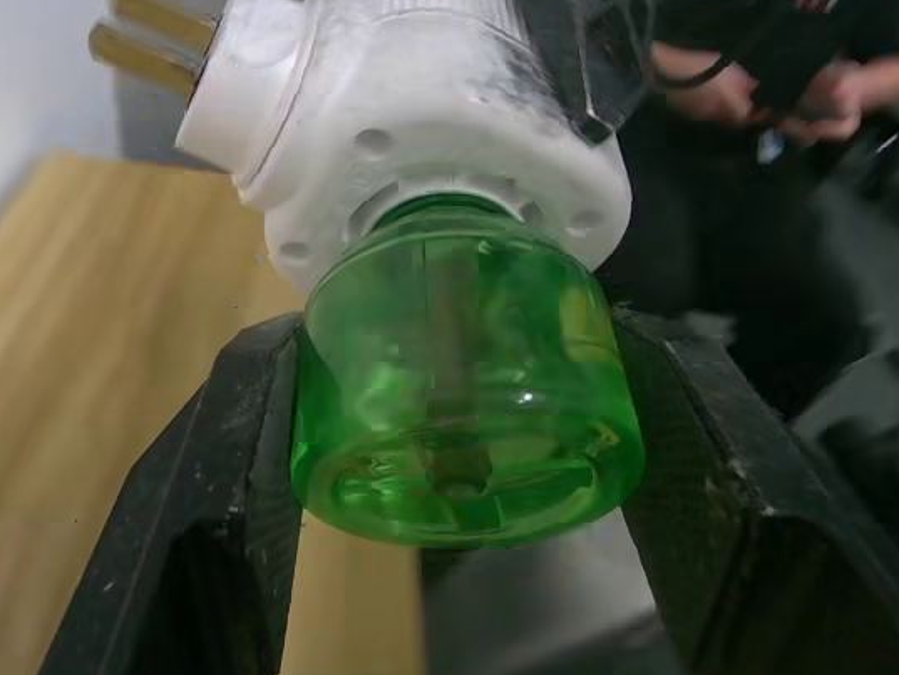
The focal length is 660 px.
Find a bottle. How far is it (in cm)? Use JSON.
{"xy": [466, 381], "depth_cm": 6.9}
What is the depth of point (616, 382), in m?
0.07
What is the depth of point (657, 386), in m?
0.08
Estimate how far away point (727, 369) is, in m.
0.07
